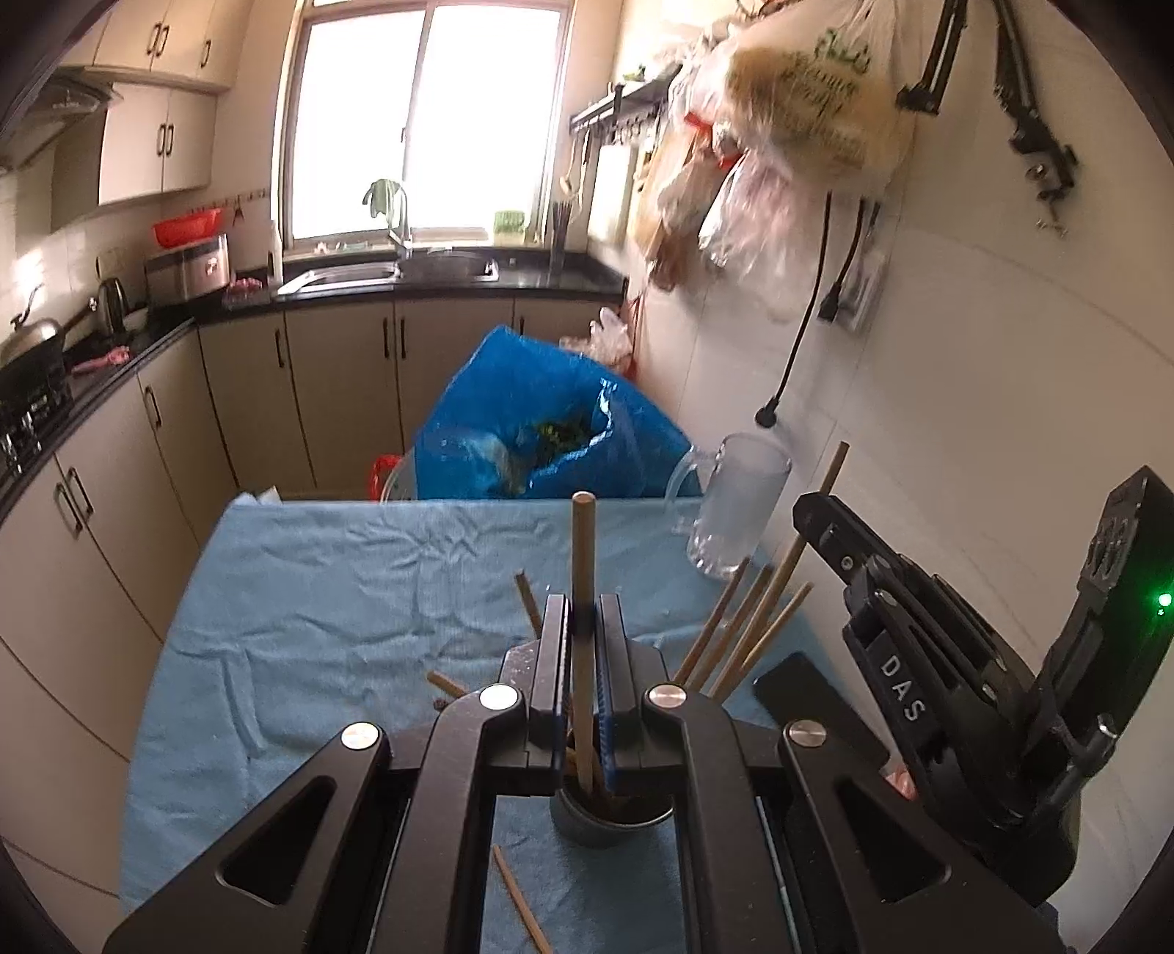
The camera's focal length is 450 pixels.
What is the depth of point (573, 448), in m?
0.825
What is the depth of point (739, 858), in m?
0.042
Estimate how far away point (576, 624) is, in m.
0.116
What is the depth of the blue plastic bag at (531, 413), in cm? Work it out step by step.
Real size ≈ 39.0 cm
Edge pixels: (432, 413), (662, 413)
Apparent size = 662 - 432 = 230 px
Depth = focal length * real size / apparent size = 450 * 39.0 / 230 = 76.3 cm
